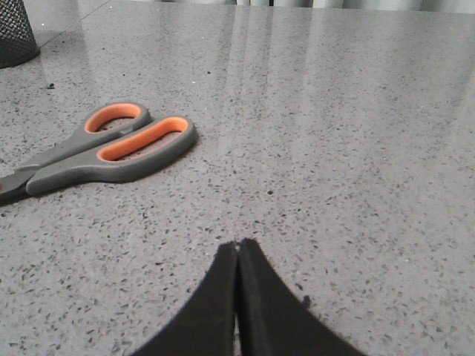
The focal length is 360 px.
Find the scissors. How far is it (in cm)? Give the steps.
Location: (87, 157)
Opposite edges: (33, 157), (195, 129)
Size in pixels = √((195 − 33)² + (157 − 129)²) = 164 px
Physical size ≈ 9.6 cm
Depth = focal length × physical size / size in pixels = 360 × 9.6 / 164 = 21.1 cm
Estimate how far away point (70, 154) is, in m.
0.21
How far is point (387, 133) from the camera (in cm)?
25.8
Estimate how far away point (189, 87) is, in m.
0.31
